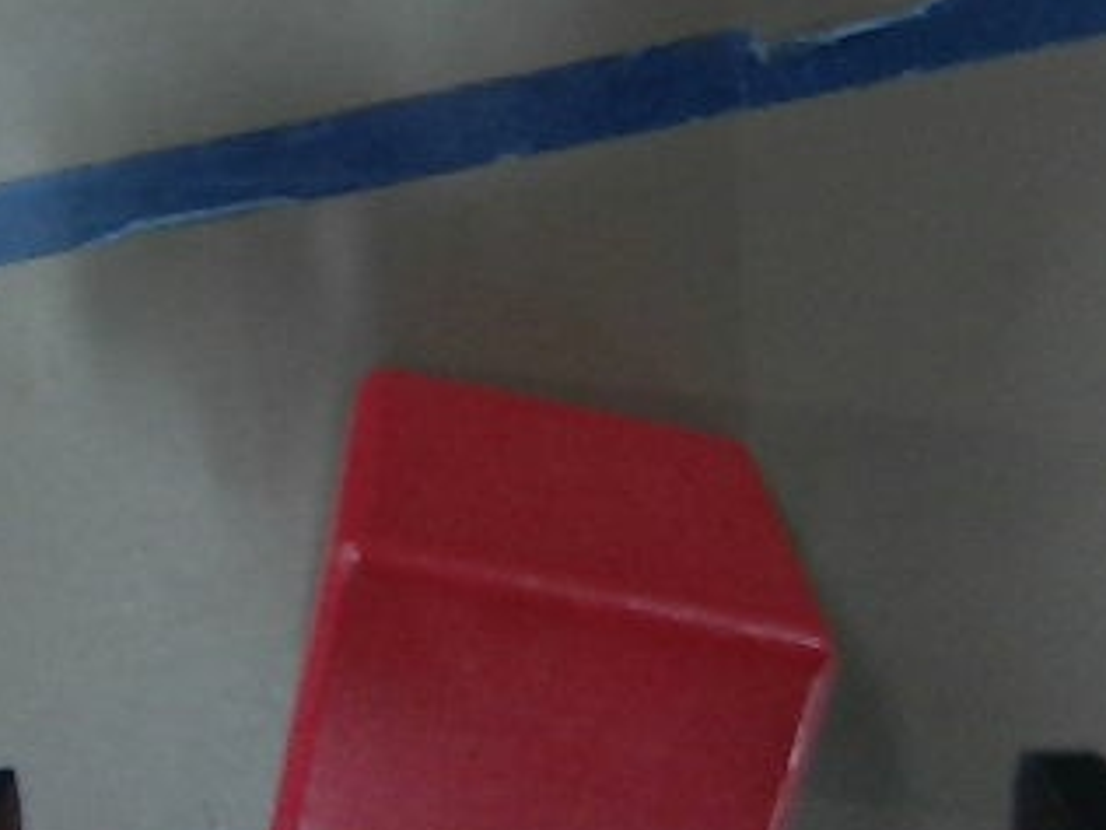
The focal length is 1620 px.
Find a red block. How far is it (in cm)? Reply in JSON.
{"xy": [568, 656], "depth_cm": 15.8}
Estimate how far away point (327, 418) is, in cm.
20.2
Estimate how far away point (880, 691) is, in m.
0.208
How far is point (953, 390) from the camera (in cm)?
19.7
